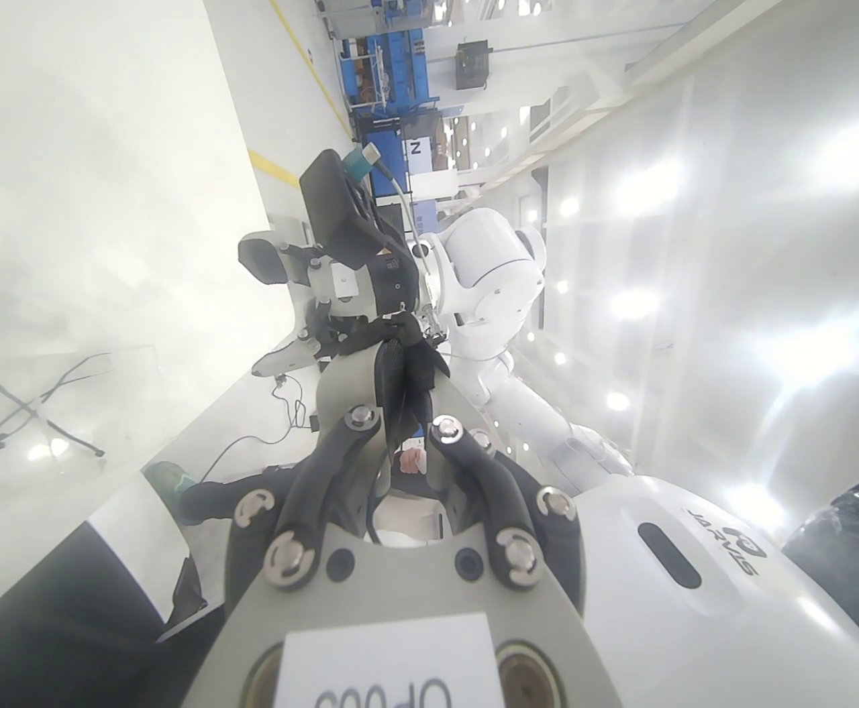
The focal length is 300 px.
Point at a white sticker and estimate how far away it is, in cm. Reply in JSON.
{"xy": [433, 662], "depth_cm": 4.8}
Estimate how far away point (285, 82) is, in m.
2.563
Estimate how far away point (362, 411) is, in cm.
9.0
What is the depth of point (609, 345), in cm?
461.9
